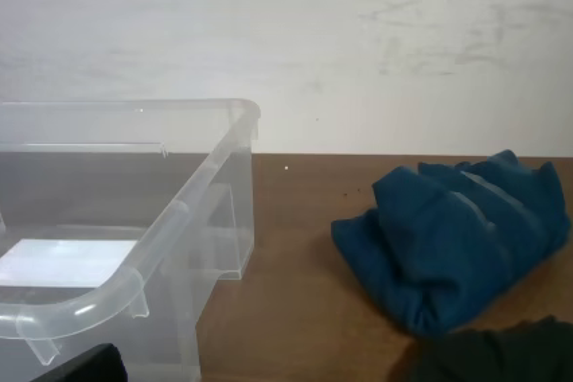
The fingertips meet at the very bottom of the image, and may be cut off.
left or right of the jaws: the blue garment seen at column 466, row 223
Answer: right
Advance the TCP 10 cm along its approach direction: would it remain short of the blue garment?
Answer: Yes.
